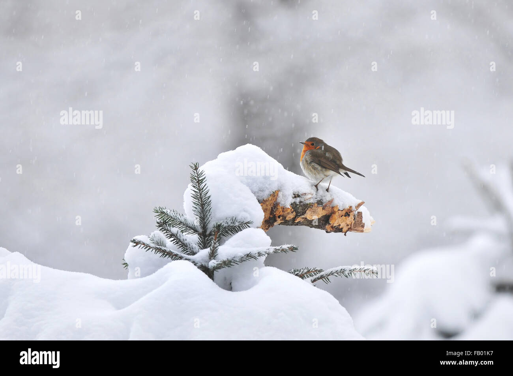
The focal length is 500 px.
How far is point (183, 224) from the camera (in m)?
0.725
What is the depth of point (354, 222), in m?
0.969
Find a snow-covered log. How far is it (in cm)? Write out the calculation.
Pixel: (276, 194)
Edges: (201, 168), (373, 220)
Size in pixels = sqrt((373 - 201)**2 + (220 - 168)**2) = 180 px
Real size ~ 30.6 cm
Distance from the camera = focal length * real size / size in pixels = 500 * 30.6 / 180 = 85.0 cm
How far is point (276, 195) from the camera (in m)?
0.857
